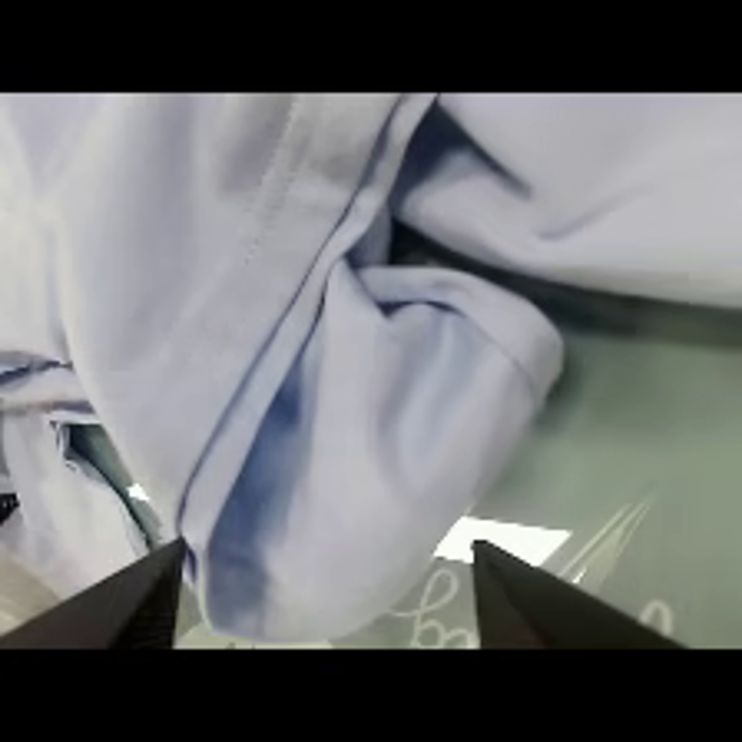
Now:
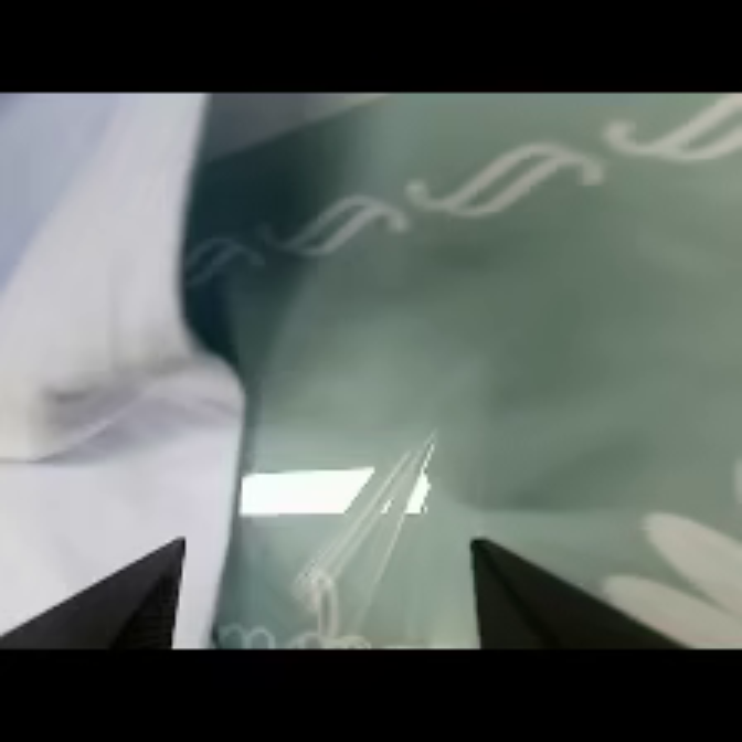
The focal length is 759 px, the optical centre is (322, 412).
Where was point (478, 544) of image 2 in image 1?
on the gripper
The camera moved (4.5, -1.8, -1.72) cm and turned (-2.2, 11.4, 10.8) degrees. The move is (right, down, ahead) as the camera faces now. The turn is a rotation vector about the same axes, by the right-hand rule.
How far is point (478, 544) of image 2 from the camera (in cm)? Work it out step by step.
In image 1: it moves with the camera, so can't triangulate
Depth ≈ 18.9 cm
